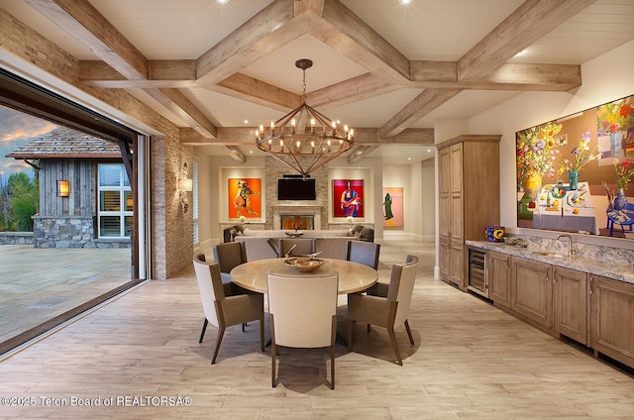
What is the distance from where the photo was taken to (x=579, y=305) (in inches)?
118

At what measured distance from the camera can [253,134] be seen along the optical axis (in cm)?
678

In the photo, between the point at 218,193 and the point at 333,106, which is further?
the point at 218,193

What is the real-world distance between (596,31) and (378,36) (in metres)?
1.98

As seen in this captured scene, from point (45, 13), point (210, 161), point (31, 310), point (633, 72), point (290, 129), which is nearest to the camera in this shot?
point (45, 13)

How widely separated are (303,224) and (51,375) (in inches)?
325

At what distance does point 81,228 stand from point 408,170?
37.7 ft

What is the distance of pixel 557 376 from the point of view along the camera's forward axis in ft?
8.52

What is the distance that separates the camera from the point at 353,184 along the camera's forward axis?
11.5 m

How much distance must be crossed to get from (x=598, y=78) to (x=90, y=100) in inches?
228

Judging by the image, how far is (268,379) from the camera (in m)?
2.54

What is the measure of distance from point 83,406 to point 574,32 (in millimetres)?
5057

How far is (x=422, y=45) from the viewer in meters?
3.19

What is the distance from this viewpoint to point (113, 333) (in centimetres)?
345

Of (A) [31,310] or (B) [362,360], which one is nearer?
(B) [362,360]

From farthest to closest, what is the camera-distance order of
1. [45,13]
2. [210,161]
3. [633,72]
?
1. [210,161]
2. [633,72]
3. [45,13]

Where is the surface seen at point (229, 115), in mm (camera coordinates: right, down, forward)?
(-1607, -1734, 5832)

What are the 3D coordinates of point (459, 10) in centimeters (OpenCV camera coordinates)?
(117, -164, 262)

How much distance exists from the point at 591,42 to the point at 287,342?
402 cm

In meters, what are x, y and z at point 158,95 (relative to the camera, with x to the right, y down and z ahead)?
(-2.05, -1.49, 4.14)

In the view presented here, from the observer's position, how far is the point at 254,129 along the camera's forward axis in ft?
22.2

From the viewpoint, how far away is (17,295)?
4.82 m

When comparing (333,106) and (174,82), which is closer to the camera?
(174,82)
